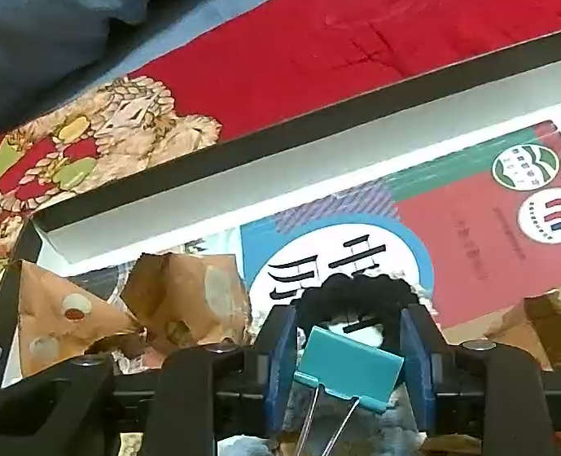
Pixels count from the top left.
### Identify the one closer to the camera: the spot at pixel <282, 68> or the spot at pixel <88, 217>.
spot at pixel <88, 217>

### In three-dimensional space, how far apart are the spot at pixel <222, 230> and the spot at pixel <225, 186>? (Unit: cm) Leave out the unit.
2.3

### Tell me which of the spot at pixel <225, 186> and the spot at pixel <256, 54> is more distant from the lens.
spot at pixel <256, 54>

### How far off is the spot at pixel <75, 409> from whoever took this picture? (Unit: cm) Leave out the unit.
7.9

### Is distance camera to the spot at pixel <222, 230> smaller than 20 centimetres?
no

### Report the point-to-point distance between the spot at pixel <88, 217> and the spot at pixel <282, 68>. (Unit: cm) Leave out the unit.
18.5

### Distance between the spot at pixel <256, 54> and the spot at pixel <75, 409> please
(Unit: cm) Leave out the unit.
40.3

